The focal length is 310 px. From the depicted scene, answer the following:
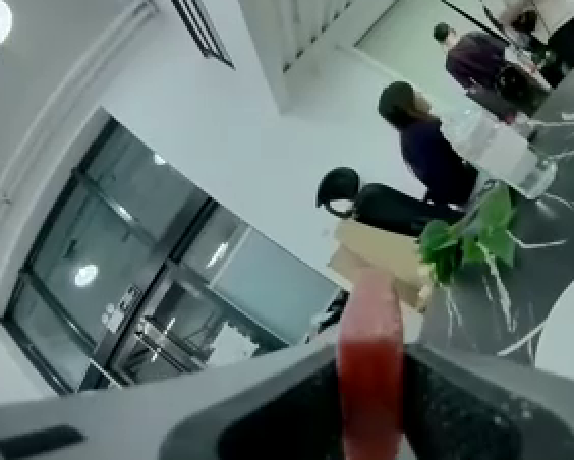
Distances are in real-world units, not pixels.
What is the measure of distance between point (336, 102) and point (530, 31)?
2193 mm

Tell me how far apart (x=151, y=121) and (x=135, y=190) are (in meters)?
0.862

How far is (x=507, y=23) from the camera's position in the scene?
1313 millimetres

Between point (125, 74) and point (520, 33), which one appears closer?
point (520, 33)

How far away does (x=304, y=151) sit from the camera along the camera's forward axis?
10.722 ft

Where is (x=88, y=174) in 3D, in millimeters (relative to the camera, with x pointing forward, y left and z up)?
(4006, 2709, 683)

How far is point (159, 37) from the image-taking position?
3735mm

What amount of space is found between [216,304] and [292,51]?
2.969 metres

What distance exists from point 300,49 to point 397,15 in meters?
1.597

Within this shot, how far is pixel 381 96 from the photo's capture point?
4.168ft

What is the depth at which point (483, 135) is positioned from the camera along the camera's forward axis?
0.381m

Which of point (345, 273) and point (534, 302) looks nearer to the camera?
point (534, 302)

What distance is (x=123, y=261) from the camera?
3.779 metres

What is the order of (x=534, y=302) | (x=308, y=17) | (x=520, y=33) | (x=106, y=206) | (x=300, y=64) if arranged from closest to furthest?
(x=534, y=302) → (x=520, y=33) → (x=308, y=17) → (x=300, y=64) → (x=106, y=206)

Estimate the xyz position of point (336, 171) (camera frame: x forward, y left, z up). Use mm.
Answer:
(1153, -186, 221)

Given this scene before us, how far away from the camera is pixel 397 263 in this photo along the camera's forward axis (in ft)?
9.284

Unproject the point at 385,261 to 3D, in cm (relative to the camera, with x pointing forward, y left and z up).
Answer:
(287.1, -93.7, -32.0)

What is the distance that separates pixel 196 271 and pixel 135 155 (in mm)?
1665

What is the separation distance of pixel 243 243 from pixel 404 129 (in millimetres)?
2570

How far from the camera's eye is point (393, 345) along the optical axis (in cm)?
8.7

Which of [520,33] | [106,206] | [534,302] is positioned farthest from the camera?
[106,206]

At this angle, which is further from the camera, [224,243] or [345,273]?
[224,243]

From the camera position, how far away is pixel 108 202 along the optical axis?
12.766 feet
